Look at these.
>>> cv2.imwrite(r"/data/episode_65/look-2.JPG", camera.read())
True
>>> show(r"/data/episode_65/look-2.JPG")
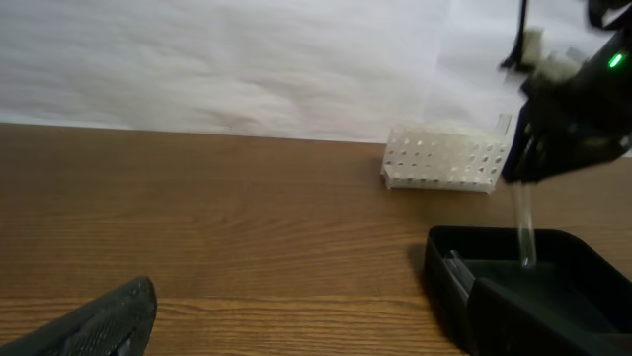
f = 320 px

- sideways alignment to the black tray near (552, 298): 25.1 cm to the right
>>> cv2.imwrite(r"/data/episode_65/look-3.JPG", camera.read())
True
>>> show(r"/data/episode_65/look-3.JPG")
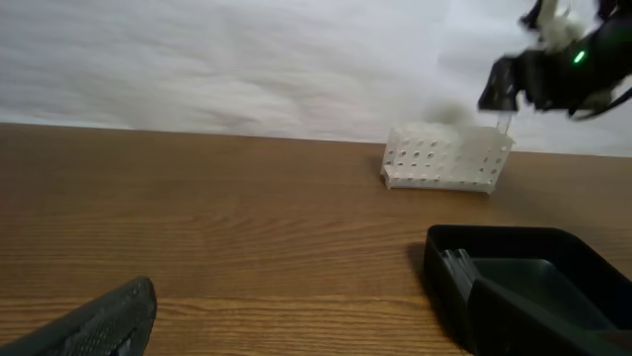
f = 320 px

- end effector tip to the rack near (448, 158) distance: 44.8 cm
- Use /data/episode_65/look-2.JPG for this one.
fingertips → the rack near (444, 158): 44.6 cm
